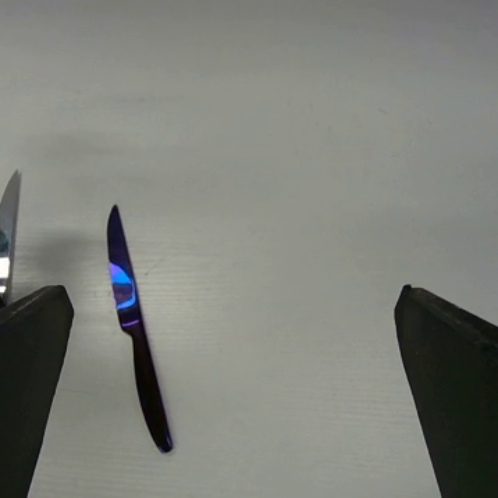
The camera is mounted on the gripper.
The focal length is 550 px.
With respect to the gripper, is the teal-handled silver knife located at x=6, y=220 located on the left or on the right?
That's left.
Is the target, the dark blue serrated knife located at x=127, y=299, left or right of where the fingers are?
Pretty sure it's left.
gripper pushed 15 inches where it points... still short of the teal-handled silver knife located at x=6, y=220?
nope
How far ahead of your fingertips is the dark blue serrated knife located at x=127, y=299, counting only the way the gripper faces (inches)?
Something like 6.6 inches.
